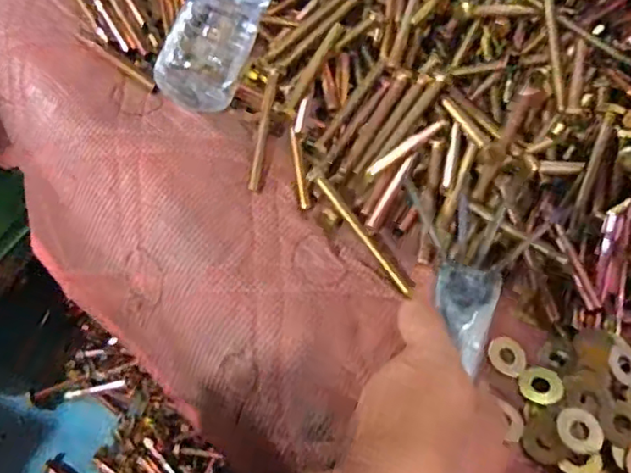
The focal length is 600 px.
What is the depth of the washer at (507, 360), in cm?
38.2
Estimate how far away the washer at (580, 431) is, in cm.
34.9
